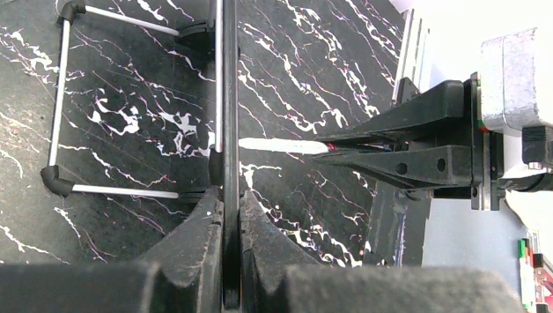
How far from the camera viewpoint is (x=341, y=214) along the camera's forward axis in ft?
1.53

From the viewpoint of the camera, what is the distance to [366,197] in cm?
51.1

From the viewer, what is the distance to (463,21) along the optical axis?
765mm

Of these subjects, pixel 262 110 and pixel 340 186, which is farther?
pixel 340 186

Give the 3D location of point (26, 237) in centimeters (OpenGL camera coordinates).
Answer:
(-16.7, -5.4, -23.7)

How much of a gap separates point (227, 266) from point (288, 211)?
0.994ft

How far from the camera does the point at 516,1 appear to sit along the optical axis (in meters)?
0.71

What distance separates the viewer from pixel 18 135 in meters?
0.25

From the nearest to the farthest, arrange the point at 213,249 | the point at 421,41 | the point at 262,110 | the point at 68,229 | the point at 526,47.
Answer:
the point at 213,249
the point at 526,47
the point at 68,229
the point at 262,110
the point at 421,41

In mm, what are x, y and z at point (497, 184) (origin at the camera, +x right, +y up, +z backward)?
(122, -16, -224)

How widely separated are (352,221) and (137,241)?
0.909 feet

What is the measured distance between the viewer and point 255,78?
0.43m

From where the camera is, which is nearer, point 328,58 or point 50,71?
point 50,71

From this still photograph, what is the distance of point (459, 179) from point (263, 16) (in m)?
0.33

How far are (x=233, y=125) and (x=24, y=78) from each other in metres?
0.22

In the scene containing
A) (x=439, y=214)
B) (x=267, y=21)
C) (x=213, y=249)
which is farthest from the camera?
(x=439, y=214)

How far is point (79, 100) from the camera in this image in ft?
0.93

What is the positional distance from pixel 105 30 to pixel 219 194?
0.836 ft

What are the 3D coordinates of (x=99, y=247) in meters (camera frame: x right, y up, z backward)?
(-0.130, -0.067, -0.268)

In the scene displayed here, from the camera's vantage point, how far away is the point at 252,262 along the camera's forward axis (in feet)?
0.26

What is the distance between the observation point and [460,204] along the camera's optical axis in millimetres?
697

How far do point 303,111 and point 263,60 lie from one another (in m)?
0.08
